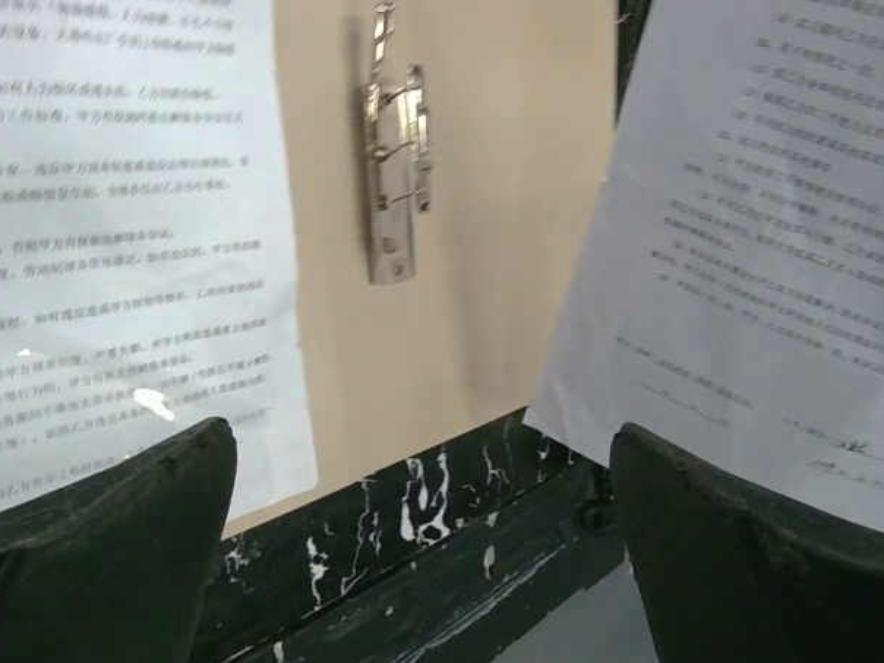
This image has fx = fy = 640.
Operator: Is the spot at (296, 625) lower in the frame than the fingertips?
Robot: Yes
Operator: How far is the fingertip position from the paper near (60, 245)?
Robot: 16.5 cm
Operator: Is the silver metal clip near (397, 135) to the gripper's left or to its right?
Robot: Left
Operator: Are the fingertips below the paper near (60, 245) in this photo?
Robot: Yes
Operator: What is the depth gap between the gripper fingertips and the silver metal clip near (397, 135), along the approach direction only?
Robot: 21.0 cm
